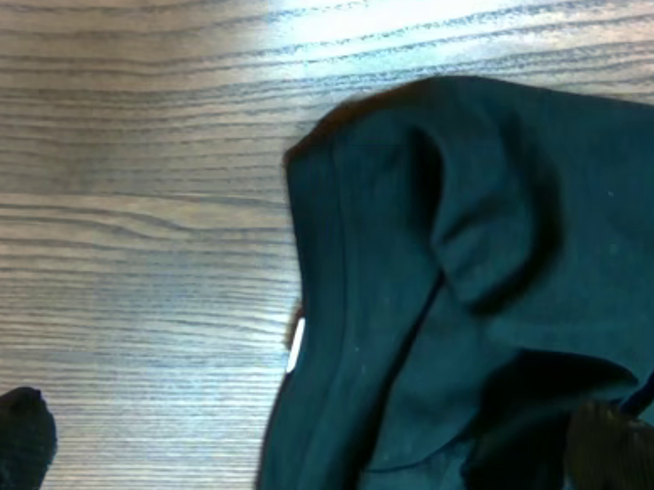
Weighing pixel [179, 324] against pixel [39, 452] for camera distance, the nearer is pixel [39, 452].
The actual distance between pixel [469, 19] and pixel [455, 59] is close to 0.015m.
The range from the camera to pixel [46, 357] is 0.235m.
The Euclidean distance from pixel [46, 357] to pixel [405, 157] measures 0.175m.
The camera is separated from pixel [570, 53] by 0.210m.
